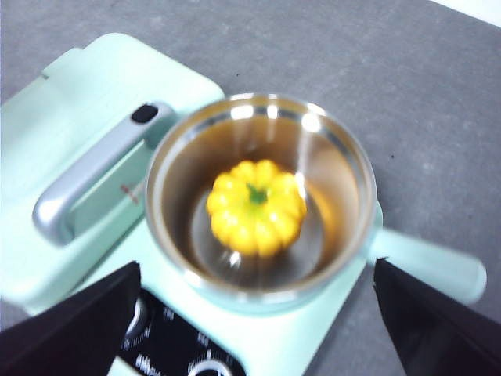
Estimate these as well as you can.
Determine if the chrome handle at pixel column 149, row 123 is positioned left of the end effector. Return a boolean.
True
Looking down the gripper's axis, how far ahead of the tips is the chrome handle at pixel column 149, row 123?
17.3 cm.
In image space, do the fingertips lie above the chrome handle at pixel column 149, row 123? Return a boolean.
False.
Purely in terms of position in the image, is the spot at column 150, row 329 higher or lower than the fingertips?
Lower.
